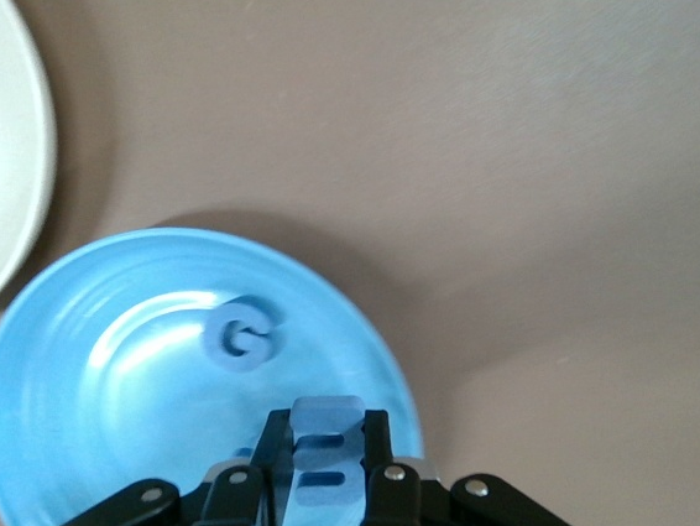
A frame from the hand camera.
Assess if the spot at (580, 16) is at a larger distance from the camera than the pale blue letter at (324, 452). Write 1 for yes and 0 for no.
1

